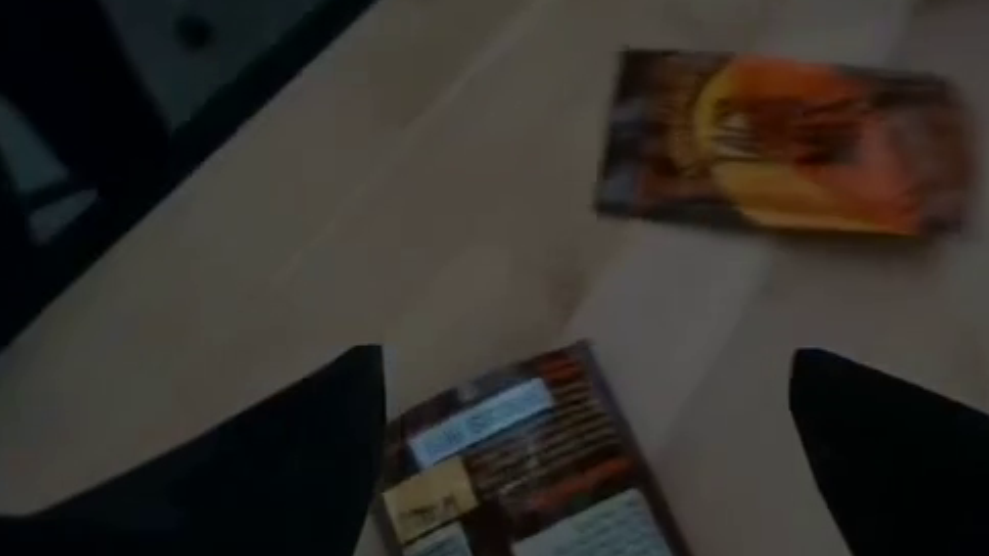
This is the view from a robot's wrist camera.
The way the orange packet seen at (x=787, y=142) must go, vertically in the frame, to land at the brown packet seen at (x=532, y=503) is down.
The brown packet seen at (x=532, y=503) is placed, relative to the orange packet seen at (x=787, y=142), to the left in this shot.
